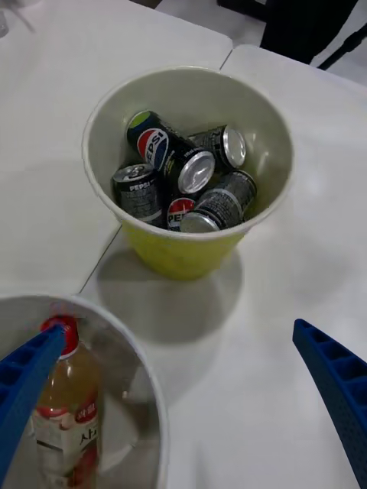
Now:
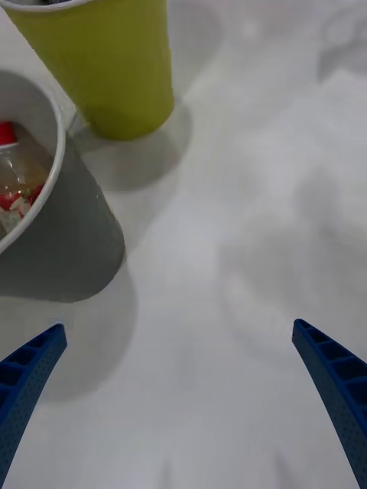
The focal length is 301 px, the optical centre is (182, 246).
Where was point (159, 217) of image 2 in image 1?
[191, 387]
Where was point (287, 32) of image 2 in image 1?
[348, 202]
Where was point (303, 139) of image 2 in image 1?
[348, 332]
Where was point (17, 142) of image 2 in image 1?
[78, 345]
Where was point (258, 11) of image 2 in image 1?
[323, 169]
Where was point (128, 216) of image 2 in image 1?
[157, 376]
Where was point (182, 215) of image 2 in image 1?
[216, 392]
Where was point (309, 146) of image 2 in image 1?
[353, 342]
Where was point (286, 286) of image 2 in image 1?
out of view
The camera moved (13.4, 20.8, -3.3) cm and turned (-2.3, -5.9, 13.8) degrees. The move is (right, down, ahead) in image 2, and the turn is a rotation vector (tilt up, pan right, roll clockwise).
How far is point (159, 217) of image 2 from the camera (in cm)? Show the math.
Match in image 1: (191, 387)
Lens distortion: small
Without the rotation = (191, 387) rotated by (2.3, 5.9, -13.8) degrees = (253, 365)
Shift in y = 365 - 217 = 148 px
Pixels from centre = 365 - 246 = 119 px
Depth = (focal length · move down - pixels from centre · move ahead) / shift = (301 · 20.8 - 119 · (-3.3)) / 148 = (6260.8 - (-392.7)) / 148 = 6653.5 / 148 = 45.0 cm
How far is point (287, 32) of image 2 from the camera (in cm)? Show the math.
Match in image 1: (348, 202)
Lens distortion: small
Without the rotation = (348, 202) rotated by (2.3, 5.9, -13.8) degrees = (374, 141)
Shift in y = 141 - 32 = 109 px
Pixels from centre = 141 - 246 = -105 px
Depth = (focal length · move down - pixels from centre · move ahead) / shift = (301 · 20.8 - (-105) · (-3.3)) / 109 = (6260.8 - 346.5) / 109 = 5914.3 / 109 = 54.3 cm
